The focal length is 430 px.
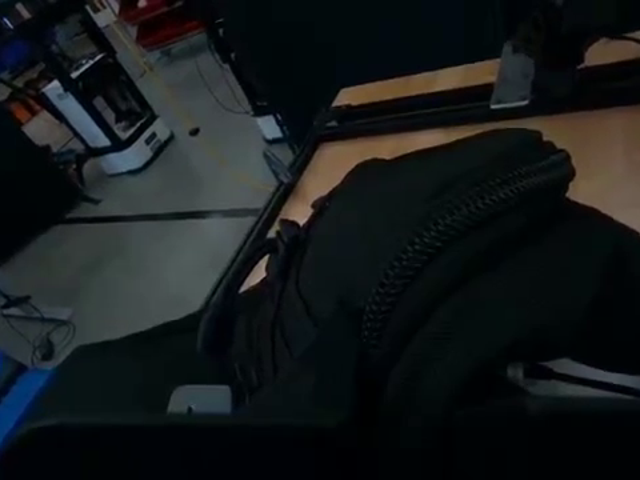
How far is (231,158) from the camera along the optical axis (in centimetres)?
305.4

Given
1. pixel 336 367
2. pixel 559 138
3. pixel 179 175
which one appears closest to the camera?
pixel 336 367

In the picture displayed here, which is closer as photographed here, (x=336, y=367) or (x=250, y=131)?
(x=336, y=367)

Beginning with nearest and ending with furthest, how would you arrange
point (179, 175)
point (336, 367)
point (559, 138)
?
point (336, 367) → point (559, 138) → point (179, 175)

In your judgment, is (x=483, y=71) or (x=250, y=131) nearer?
(x=483, y=71)

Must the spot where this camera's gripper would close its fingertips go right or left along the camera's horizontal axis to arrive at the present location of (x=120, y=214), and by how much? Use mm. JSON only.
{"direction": "left", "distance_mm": 1456}

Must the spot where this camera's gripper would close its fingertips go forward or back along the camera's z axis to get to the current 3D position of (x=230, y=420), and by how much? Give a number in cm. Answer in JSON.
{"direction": "back", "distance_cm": 7.5}

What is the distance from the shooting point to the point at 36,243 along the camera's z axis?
10.960ft

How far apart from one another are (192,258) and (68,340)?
2.565 feet

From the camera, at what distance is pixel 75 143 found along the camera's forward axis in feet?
12.002

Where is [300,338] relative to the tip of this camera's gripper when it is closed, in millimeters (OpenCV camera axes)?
(-15, 9, 19)

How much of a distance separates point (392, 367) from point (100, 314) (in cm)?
259.8

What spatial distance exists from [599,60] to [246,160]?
8.324 feet

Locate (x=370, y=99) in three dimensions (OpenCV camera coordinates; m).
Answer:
(0.092, -0.260, 0.802)

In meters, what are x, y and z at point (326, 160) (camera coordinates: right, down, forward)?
(0.009, -0.132, 0.722)

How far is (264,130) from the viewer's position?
114.54 inches

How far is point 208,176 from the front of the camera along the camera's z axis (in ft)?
9.808

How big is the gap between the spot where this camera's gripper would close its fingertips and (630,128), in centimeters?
56.0

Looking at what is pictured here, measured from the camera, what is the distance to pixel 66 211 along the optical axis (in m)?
3.527

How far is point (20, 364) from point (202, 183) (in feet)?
4.866

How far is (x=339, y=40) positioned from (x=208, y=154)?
2155 mm

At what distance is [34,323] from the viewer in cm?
252.8

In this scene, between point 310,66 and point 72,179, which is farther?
point 72,179

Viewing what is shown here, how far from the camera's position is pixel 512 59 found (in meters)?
0.642

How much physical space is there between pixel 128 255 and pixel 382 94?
2.313 meters

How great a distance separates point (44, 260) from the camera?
307.1 cm

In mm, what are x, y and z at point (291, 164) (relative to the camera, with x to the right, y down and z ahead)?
(-49, -127, 730)
